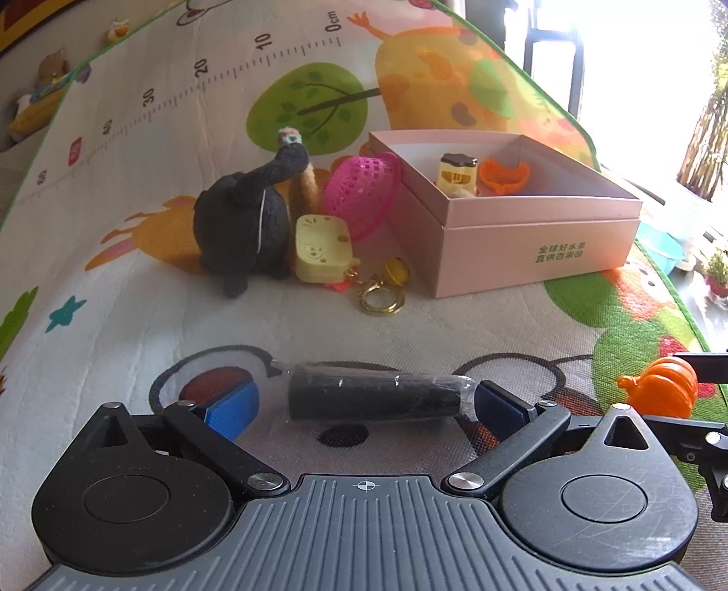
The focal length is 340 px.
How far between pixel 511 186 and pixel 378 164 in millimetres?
173

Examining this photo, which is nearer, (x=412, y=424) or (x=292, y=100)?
(x=412, y=424)

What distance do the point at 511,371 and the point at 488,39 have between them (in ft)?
1.68

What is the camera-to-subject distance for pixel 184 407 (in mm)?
88

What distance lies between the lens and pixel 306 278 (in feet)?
0.71

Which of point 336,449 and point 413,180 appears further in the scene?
point 413,180

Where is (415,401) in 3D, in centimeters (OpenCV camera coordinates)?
(2.1, 4.2, 13.8)

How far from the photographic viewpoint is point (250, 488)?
5.8 cm

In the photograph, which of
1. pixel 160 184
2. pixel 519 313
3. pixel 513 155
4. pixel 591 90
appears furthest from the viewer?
pixel 591 90

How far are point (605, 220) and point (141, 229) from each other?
1.399 ft

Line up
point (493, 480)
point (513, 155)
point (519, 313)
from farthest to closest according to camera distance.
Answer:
point (513, 155)
point (519, 313)
point (493, 480)

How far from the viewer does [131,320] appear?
19.4cm

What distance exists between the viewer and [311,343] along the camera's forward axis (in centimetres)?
18.8

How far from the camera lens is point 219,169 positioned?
0.40 m

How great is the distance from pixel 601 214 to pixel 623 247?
5.7cm

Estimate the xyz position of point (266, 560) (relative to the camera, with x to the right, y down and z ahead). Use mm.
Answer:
(-15, 40, 39)

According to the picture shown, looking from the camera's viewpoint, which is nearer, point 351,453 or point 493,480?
point 493,480

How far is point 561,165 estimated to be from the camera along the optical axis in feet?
0.96

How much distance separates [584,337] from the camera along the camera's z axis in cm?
18.4

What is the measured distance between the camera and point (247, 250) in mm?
206

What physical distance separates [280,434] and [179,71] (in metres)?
0.53

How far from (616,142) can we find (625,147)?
0.309 feet

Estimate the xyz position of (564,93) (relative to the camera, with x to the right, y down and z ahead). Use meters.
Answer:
(1.632, -1.699, 2.046)
